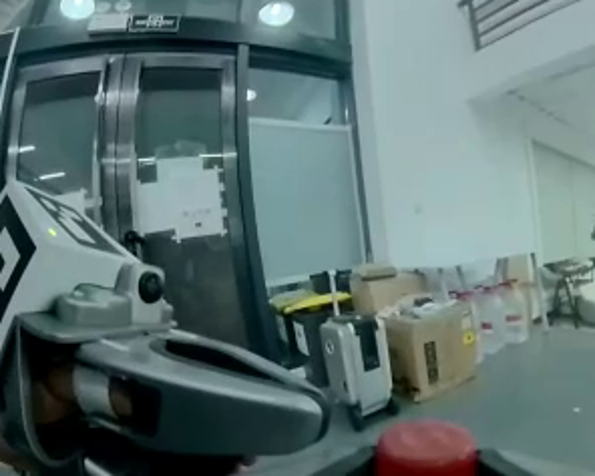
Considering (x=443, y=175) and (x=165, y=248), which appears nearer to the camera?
(x=165, y=248)

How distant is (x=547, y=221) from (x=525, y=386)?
3206 millimetres

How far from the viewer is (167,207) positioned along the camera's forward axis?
7.069ft

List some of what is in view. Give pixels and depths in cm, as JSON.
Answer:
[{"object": "red cap", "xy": [423, 466], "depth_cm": 6.3}]

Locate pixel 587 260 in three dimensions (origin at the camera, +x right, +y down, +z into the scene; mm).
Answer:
(4915, 149, 3614)

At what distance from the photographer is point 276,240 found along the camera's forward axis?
7.806ft

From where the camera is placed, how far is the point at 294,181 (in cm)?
246.4

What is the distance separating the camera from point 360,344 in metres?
1.33

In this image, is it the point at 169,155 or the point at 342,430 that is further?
the point at 169,155

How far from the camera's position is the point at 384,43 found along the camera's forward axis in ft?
8.12

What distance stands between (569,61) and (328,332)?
2.80 metres

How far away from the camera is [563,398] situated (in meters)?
0.94

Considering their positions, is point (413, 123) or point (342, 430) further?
point (413, 123)

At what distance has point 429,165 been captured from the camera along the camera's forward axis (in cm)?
249.7

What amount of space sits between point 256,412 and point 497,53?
3.39m

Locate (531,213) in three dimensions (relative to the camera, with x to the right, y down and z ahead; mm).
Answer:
(2750, -431, 2953)

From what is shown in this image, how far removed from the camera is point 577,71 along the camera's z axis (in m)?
2.08

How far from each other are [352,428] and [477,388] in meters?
0.76
